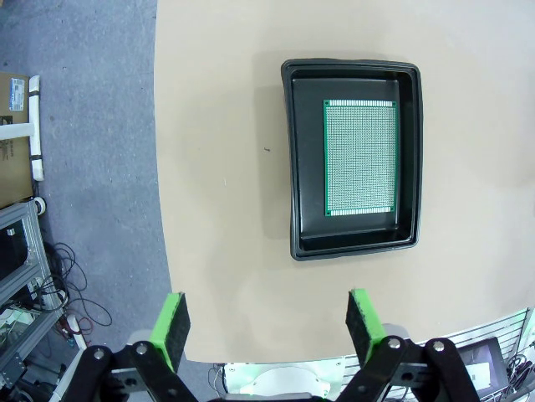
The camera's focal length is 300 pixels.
Determine the length of the green board at x=361, y=127.
=> 11.8 centimetres
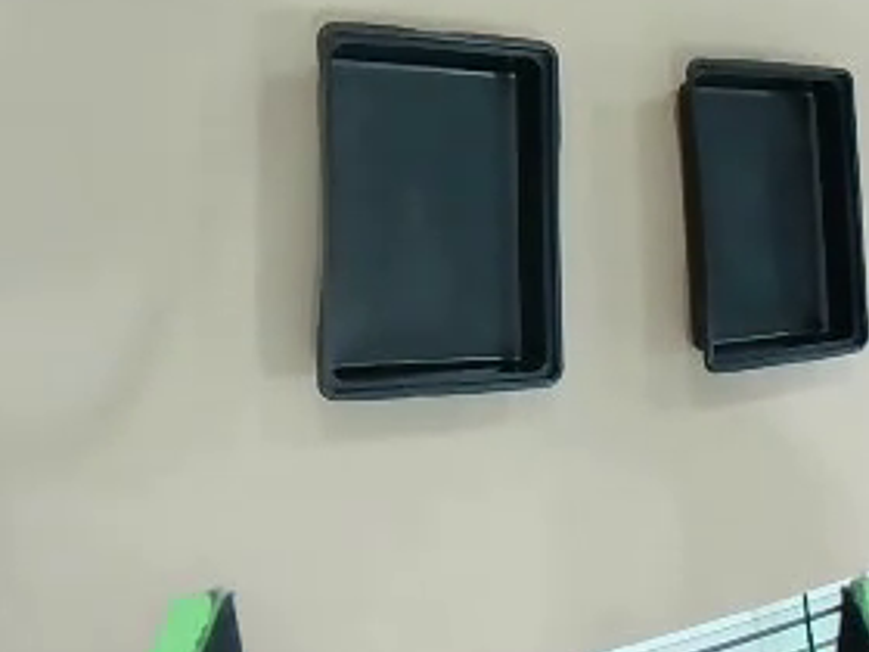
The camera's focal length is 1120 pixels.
Determine the length of the tray at x=439, y=125.
=> 18.8 centimetres
